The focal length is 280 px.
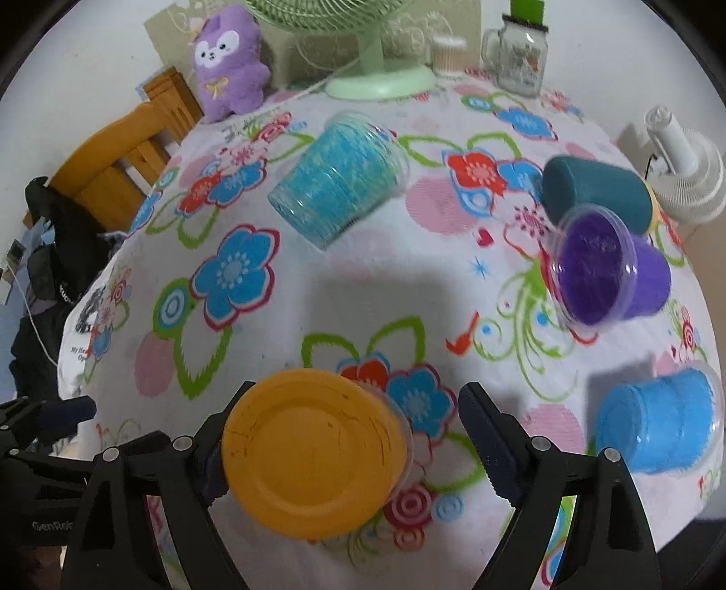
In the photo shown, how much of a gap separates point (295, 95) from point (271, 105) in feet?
0.138

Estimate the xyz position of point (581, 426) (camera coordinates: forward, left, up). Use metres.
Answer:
(0.122, -0.137, -0.072)

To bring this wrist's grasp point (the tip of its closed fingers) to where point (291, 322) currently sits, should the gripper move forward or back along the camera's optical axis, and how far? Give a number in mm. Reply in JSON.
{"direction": "forward", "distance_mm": 51}

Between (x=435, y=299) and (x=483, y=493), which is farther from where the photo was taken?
(x=435, y=299)

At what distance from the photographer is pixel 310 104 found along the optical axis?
0.319 metres

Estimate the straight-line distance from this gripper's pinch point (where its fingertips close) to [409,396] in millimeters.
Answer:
36

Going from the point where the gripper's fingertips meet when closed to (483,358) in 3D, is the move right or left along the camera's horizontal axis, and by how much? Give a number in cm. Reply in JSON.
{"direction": "right", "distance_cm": 7.1}

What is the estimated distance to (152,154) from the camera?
0.437 metres

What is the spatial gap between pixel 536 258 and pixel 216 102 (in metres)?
0.501

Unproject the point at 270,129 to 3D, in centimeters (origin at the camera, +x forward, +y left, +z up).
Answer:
(30.2, 12.0, 24.1)

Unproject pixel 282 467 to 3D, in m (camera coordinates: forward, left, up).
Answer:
(0.069, 0.023, -0.045)

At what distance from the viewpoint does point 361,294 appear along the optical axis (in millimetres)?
181

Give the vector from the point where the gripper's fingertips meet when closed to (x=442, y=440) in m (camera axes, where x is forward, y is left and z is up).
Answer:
(0.008, -0.044, -0.035)

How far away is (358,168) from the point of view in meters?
0.157

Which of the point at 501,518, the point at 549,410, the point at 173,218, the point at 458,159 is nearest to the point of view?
the point at 501,518

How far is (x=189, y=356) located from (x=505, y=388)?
0.217 meters

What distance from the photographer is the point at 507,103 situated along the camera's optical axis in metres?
0.272

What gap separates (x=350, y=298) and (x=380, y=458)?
123 mm

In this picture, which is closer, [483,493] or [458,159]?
[483,493]

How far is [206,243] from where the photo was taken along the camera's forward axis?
0.227 metres

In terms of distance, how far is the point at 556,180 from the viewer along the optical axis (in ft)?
0.524

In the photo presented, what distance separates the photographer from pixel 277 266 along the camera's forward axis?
201 mm

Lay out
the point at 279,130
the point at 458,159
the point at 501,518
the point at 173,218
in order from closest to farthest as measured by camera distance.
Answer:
1. the point at 501,518
2. the point at 458,159
3. the point at 173,218
4. the point at 279,130

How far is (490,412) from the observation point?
0.285 ft

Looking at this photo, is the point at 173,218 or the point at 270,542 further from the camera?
the point at 173,218

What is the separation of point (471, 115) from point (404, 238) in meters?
0.224
